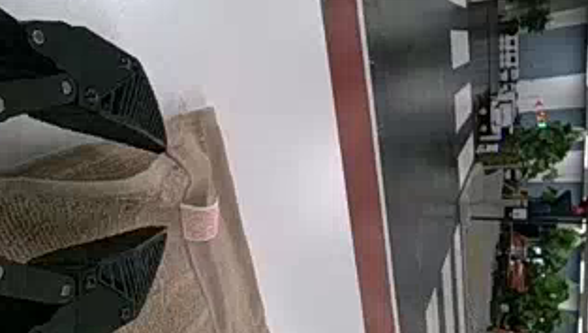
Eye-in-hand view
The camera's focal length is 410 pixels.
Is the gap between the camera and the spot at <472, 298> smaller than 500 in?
yes
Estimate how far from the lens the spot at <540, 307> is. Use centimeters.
881.0 cm
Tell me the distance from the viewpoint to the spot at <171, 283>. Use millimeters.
235 mm
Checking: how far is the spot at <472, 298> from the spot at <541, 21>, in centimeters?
846.9 cm
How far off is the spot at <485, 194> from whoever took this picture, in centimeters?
791.6 cm
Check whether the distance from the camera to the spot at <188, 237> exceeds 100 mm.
yes
